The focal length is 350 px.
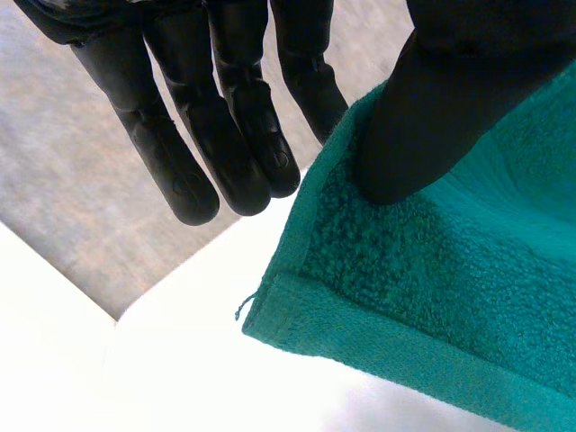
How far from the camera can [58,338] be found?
539 mm

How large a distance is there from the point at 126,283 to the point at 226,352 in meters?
0.375

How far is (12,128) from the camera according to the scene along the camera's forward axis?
583mm

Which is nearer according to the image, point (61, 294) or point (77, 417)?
point (77, 417)

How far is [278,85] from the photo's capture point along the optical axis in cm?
70.5

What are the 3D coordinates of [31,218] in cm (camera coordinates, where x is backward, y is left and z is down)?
(-62.8, 46.1, -0.1)

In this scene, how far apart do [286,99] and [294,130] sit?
65 mm

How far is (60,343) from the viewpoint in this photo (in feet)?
1.760

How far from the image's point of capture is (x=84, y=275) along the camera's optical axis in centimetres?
68.2

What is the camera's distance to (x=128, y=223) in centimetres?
68.3

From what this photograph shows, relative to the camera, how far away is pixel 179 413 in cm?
39.6

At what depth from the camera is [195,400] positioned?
39.8cm

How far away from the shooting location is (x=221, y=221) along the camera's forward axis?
0.743 m

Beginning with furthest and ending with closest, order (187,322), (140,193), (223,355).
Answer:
(140,193), (187,322), (223,355)

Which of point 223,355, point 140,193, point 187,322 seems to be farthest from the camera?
point 140,193

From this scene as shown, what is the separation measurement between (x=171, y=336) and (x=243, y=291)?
0.443 feet

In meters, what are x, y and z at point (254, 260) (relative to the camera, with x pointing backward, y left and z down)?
(-0.583, 0.057, 0.068)

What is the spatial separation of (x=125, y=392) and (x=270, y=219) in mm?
358

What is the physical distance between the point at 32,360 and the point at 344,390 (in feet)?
1.391

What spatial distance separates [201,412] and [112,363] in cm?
28.4

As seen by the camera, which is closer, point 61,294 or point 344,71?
point 61,294

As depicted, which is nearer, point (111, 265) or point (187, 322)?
point (187, 322)

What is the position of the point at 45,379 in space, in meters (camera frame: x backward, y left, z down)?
(-0.467, 0.325, 0.214)
